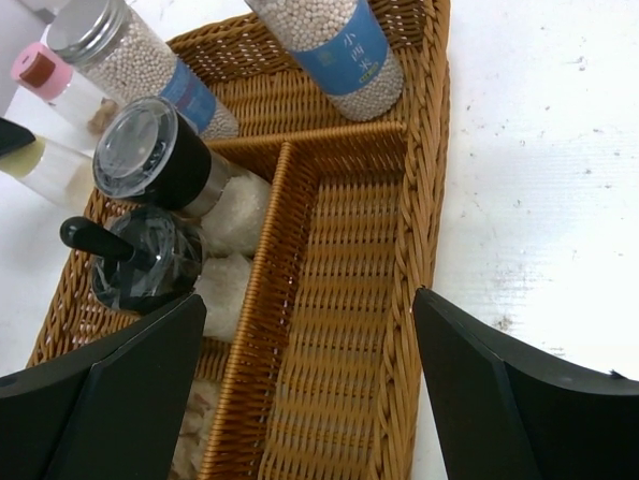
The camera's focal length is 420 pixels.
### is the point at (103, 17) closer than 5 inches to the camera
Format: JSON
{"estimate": false}

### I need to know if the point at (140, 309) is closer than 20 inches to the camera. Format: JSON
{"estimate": true}

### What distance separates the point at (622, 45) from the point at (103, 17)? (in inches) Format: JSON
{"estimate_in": 13.4}

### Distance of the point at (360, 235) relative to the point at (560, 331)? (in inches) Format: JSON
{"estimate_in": 5.4}

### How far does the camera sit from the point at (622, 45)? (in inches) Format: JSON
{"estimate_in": 11.0}

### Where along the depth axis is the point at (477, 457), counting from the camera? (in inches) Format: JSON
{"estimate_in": 3.5}

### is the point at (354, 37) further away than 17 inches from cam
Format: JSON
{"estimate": false}

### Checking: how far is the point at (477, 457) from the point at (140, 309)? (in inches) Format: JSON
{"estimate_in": 7.5}

